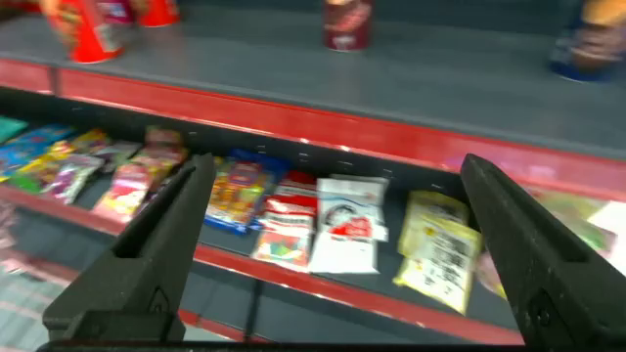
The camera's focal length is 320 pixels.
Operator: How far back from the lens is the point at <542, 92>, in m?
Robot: roughly 0.397 m
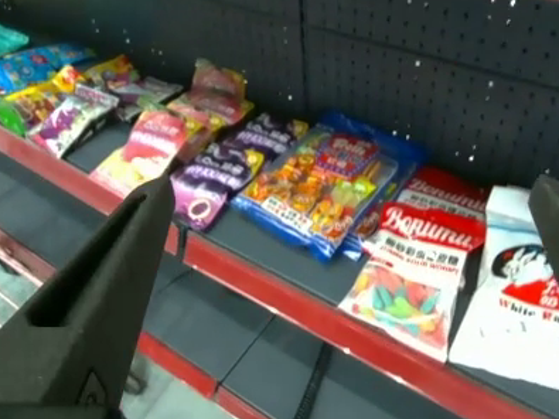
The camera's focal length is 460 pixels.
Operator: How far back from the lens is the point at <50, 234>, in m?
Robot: roughly 1.227 m
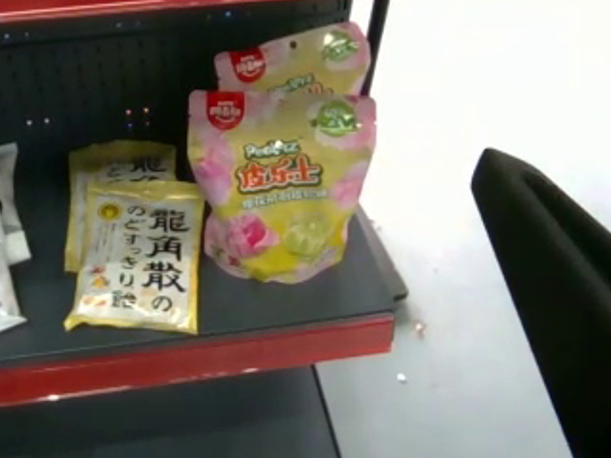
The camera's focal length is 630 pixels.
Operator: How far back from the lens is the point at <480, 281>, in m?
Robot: roughly 1.474 m
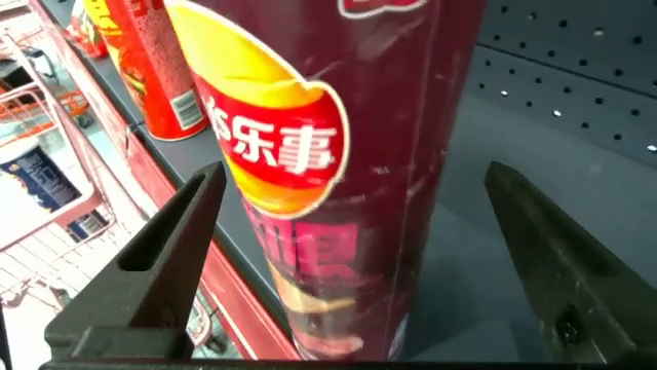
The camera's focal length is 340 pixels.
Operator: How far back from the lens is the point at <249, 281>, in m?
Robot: roughly 0.222 m
